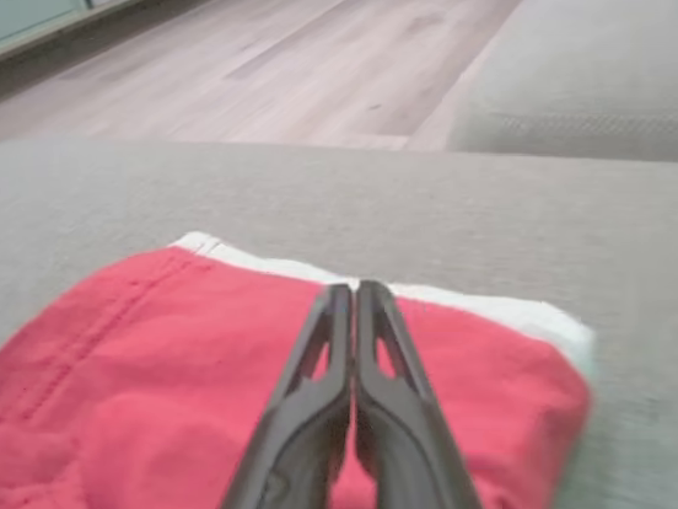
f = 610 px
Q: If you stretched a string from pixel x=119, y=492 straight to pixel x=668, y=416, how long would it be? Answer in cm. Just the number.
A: 15.0
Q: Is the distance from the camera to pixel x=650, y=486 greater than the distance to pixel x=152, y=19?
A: no
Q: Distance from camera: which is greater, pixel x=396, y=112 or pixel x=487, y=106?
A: pixel x=396, y=112
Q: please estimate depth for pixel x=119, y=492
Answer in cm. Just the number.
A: 13.6
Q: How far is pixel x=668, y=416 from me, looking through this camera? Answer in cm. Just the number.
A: 17.4
